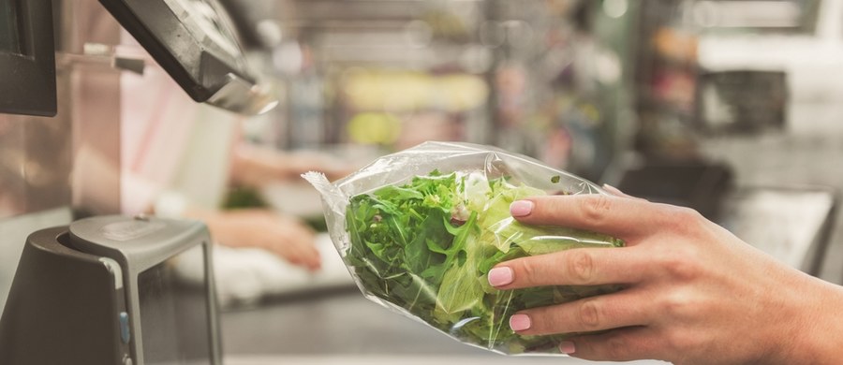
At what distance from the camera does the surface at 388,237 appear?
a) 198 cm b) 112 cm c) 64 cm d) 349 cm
c
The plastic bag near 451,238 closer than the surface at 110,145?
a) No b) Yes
b
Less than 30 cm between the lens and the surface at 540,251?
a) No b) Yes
a
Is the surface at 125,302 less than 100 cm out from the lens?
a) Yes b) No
a
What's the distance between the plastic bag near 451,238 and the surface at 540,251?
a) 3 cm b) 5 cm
b
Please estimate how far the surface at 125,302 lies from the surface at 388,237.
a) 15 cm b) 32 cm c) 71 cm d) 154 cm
a
